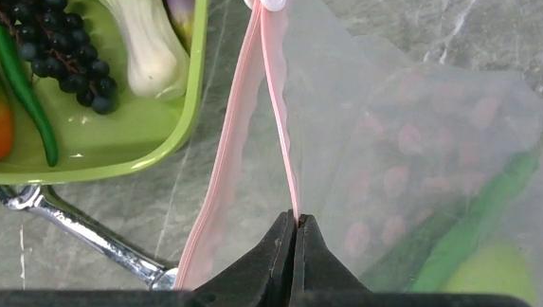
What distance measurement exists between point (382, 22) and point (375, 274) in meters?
0.24

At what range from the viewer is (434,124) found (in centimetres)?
37.0

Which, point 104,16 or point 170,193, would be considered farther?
point 104,16

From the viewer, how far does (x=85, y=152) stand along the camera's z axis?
1.346ft

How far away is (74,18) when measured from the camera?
41.8 cm

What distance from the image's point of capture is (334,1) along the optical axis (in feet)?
1.34

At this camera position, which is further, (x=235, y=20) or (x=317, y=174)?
(x=235, y=20)

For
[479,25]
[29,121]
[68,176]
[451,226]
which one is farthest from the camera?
[29,121]

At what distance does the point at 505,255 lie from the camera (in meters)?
0.35

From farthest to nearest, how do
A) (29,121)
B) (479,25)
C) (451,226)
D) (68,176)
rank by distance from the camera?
(29,121), (479,25), (451,226), (68,176)

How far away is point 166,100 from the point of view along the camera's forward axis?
1.337 feet

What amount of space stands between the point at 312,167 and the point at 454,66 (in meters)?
0.17

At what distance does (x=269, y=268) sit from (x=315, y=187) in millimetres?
285

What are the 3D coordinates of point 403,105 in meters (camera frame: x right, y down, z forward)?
(0.123, -0.045, 0.375)

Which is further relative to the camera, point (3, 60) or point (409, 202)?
point (3, 60)

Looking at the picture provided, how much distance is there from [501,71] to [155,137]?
33.6 cm

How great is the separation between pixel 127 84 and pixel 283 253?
0.35 meters

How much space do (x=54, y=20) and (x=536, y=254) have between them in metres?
0.49

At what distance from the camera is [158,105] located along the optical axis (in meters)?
0.41

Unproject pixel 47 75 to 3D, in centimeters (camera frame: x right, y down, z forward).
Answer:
(-20.4, -7.1, 40.1)

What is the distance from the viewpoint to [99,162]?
405 mm

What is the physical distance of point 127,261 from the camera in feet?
1.27

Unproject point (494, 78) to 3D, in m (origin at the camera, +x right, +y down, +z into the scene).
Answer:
(0.212, -0.072, 0.375)
